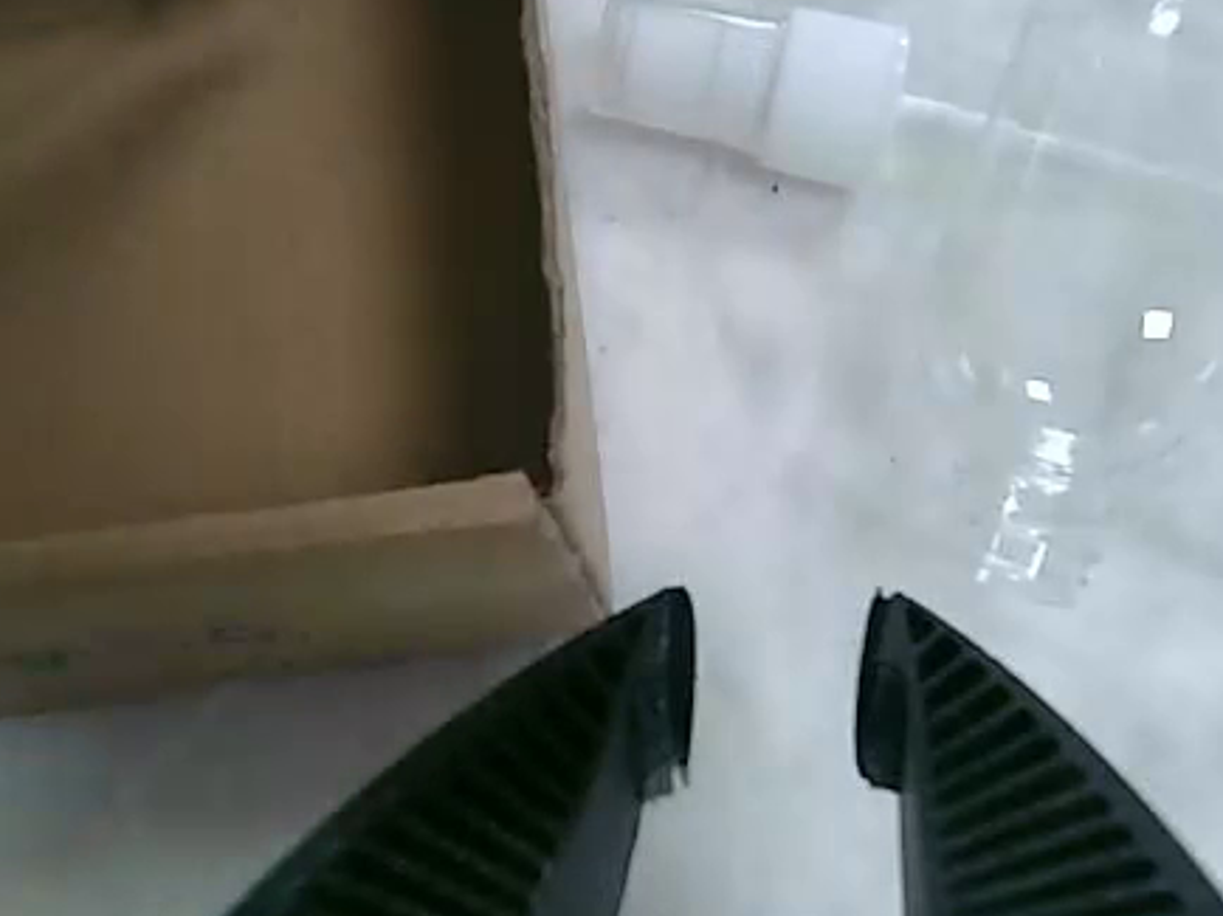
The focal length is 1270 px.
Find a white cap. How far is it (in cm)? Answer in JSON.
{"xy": [841, 80], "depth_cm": 17.4}
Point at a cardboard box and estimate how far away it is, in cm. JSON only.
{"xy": [215, 370], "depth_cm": 17.8}
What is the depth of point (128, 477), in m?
0.174
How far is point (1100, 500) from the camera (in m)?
0.174
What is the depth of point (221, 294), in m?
0.182
